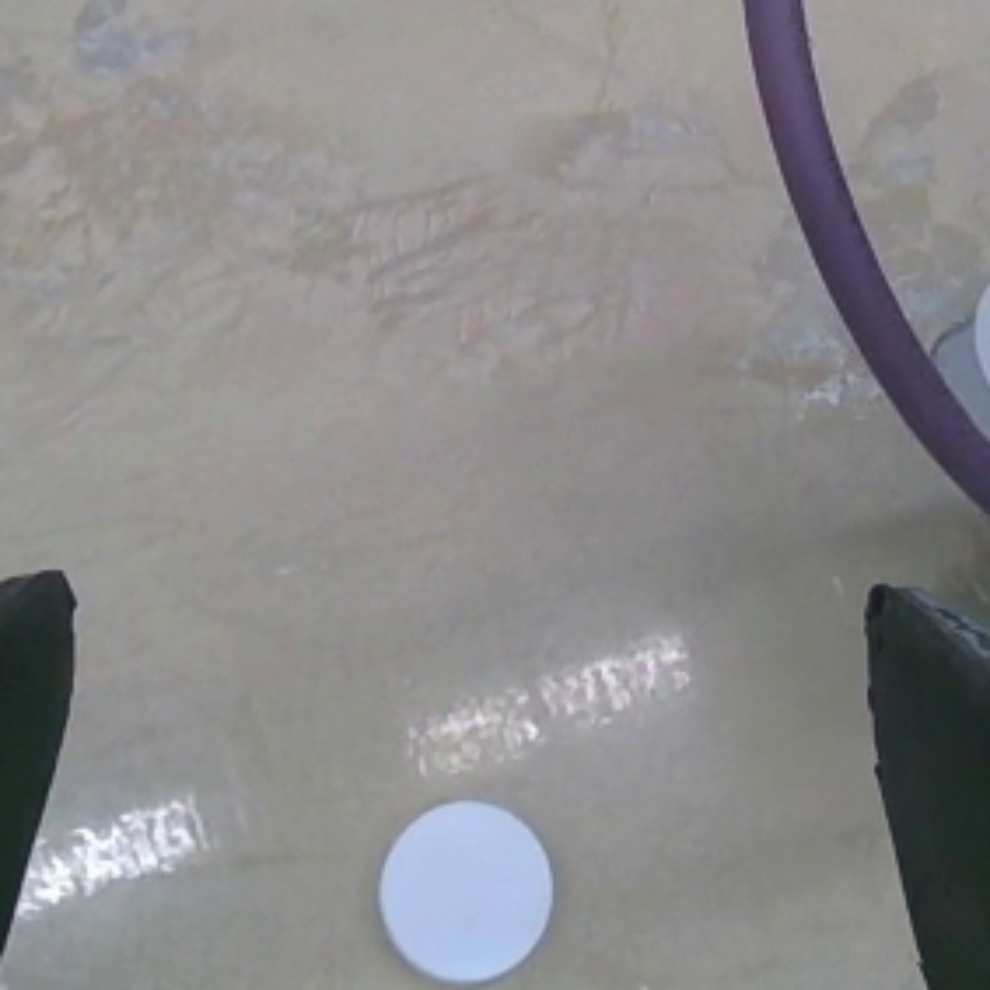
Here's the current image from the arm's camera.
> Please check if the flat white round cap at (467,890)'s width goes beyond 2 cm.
Yes.
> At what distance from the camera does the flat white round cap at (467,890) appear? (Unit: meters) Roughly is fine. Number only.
0.30
